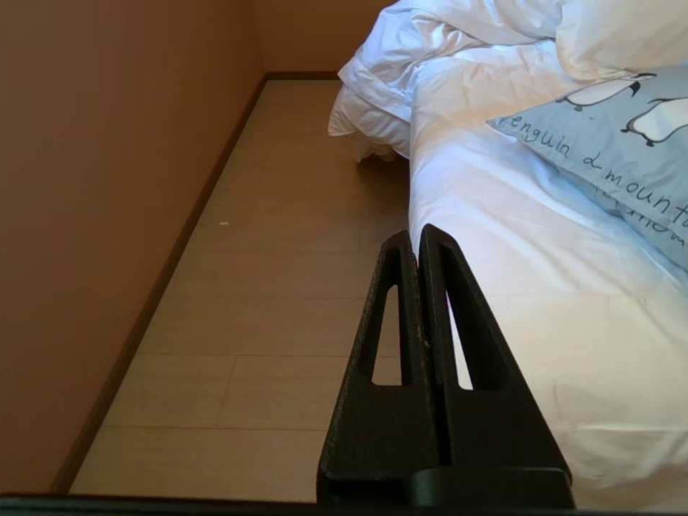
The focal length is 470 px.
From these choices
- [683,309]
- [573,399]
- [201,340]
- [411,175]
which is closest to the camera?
[573,399]

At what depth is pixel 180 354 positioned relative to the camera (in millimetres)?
1256

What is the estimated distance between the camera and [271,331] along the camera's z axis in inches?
51.06

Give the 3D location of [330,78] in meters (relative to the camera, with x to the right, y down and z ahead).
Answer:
(-0.064, -1.005, 2.598)

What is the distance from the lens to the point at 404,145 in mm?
1323

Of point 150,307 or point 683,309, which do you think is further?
point 150,307

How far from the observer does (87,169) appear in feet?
3.66

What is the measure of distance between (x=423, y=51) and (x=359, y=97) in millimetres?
223

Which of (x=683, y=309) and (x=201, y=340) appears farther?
(x=201, y=340)

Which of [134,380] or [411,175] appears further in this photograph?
[134,380]

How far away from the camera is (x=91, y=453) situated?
1.08 m

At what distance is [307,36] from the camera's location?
8.279 feet

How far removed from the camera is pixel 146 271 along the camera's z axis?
1359mm

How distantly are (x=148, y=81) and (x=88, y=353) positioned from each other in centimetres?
79.4

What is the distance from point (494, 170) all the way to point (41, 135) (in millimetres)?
896

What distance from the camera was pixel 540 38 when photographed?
110.8 cm

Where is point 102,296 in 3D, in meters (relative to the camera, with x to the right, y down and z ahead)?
(-0.580, 0.093, 1.156)

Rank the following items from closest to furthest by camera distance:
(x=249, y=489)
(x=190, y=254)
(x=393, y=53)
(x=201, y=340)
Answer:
1. (x=249, y=489)
2. (x=393, y=53)
3. (x=201, y=340)
4. (x=190, y=254)

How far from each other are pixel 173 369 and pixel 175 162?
27.22 inches

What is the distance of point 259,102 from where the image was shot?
95.04 inches

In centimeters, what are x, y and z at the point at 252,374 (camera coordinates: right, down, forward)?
(-22.8, 29.6, 119.2)

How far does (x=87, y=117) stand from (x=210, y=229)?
59.6cm

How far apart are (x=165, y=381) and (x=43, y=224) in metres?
0.47
